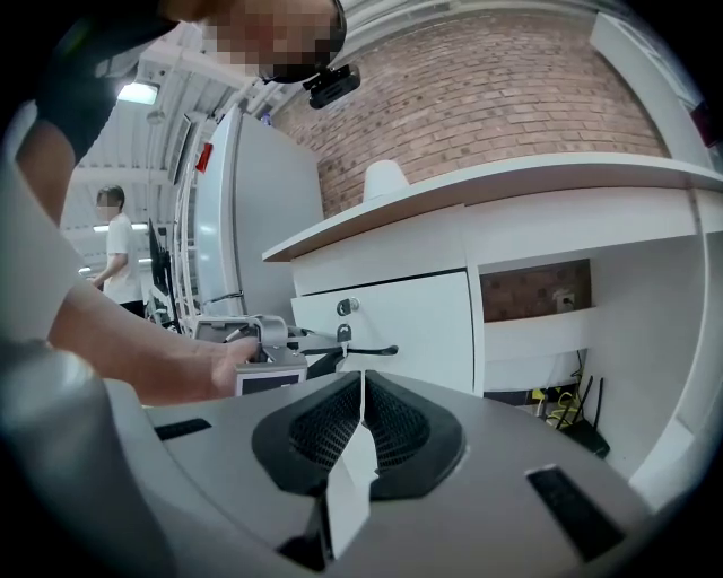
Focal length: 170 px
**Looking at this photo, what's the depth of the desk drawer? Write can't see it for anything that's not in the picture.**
Roughly 9.7 inches.

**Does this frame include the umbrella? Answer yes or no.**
No.

